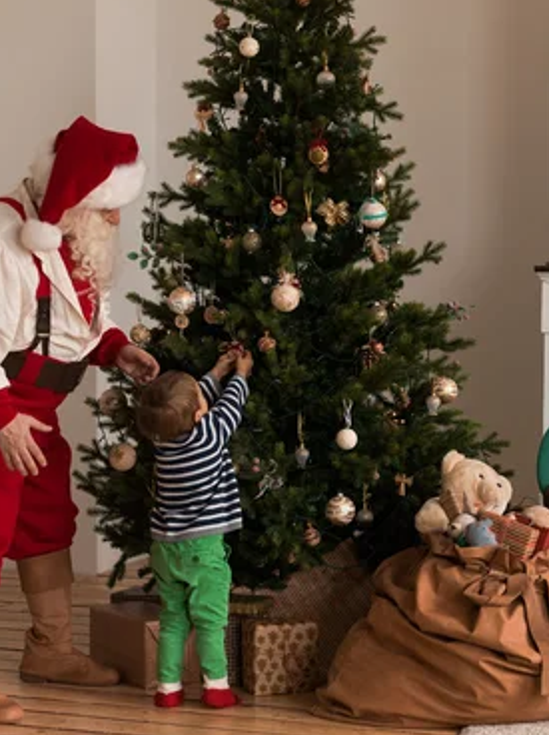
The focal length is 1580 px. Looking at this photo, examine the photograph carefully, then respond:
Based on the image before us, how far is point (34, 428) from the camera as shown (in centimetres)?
392

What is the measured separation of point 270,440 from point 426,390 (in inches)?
18.1

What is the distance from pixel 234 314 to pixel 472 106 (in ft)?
6.91

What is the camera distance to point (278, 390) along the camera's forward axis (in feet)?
13.6

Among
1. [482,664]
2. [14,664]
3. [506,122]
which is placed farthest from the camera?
[506,122]

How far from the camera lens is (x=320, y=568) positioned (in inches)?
169

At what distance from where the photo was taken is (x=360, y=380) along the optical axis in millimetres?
4121

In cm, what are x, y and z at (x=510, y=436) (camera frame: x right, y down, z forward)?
(87, 25, 581)

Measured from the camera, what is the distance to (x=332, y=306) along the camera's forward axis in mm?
4165

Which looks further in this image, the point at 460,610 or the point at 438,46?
the point at 438,46

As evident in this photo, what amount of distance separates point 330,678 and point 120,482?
2.54 ft

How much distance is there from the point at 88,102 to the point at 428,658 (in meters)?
2.81

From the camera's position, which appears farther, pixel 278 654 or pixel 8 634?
pixel 8 634

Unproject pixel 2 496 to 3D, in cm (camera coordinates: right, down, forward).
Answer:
(-68, 32, 394)

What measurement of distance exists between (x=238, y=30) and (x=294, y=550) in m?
1.42

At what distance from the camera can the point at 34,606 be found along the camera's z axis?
4305 millimetres

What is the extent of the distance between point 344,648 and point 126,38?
294 cm

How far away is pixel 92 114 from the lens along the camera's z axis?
5.84m

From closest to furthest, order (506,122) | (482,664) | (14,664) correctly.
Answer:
(482,664) → (14,664) → (506,122)

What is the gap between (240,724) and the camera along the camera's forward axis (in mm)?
3888

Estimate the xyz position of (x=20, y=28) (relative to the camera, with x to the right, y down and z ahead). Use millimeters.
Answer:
(-946, -1263, 5897)

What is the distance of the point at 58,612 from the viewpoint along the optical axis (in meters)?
4.30
